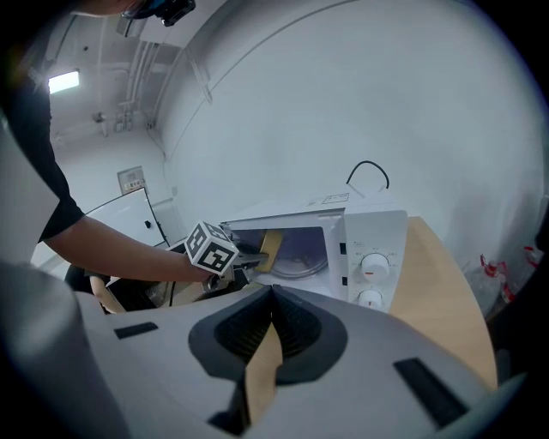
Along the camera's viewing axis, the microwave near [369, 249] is 145 mm out.
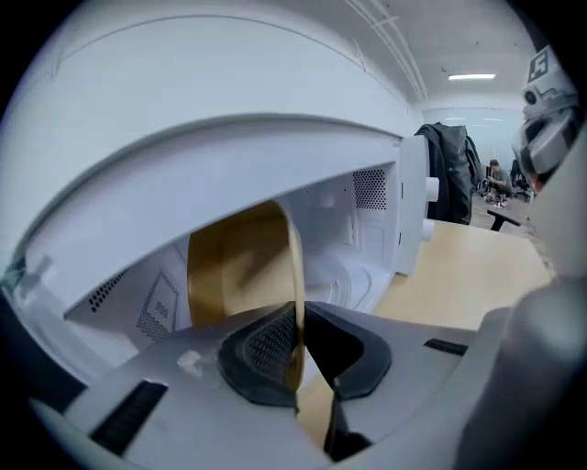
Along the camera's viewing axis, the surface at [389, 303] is 174 mm out.
